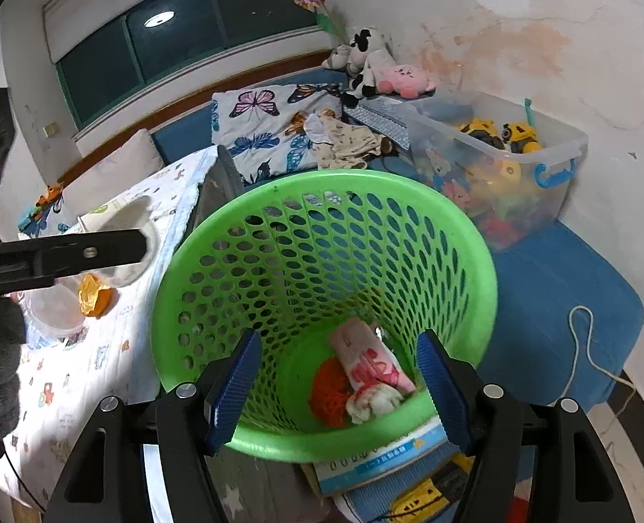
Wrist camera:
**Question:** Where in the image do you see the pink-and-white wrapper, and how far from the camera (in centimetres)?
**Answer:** <373, 369>, 34 centimetres

